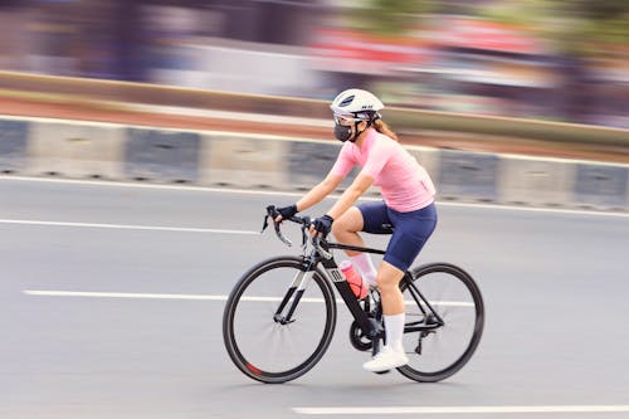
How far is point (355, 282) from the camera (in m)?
6.184
